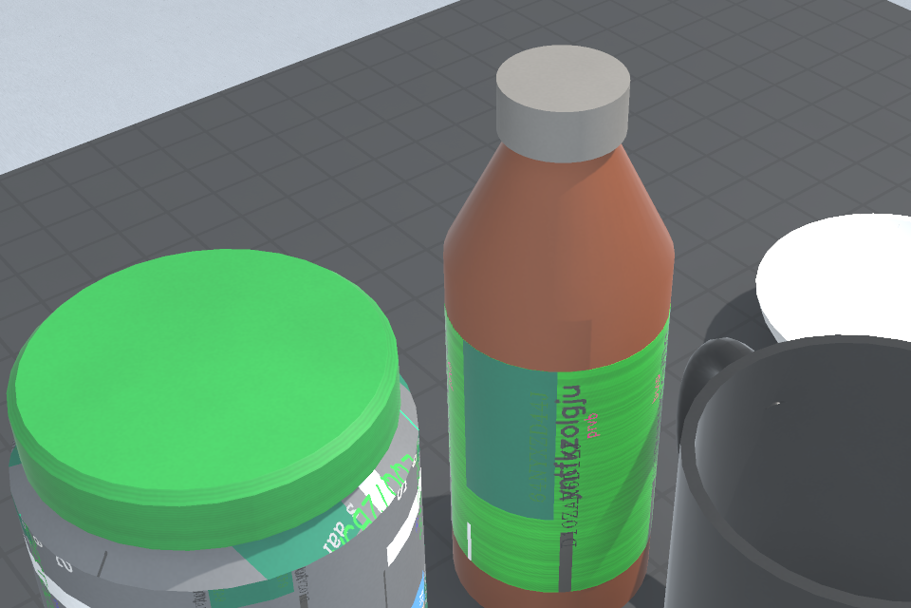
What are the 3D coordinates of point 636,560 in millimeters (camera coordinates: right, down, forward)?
(49, 70, 409)

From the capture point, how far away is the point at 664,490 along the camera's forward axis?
1.477ft

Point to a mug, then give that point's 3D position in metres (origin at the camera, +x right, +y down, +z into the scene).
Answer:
(793, 476), at (0.084, 0.043, 0.371)

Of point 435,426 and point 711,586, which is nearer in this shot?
point 711,586

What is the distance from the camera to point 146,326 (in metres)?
0.29

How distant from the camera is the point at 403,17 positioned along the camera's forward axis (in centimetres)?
244.7

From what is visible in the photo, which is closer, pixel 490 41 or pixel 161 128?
pixel 161 128

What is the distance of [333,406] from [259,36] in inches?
86.67

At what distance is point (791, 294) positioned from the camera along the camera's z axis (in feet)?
1.66

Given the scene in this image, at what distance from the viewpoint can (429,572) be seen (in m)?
0.43

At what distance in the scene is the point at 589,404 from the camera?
0.36m

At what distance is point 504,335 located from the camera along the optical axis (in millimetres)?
350

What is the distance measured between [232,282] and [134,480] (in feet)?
0.18

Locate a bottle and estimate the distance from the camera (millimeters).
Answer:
(556, 344), 347 millimeters

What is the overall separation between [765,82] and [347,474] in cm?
41.8

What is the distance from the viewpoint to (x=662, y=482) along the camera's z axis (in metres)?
0.45

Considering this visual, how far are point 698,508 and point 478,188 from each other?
0.311 ft

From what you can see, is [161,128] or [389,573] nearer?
[389,573]

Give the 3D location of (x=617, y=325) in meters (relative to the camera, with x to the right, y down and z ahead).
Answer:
(0.037, 0.005, 0.348)
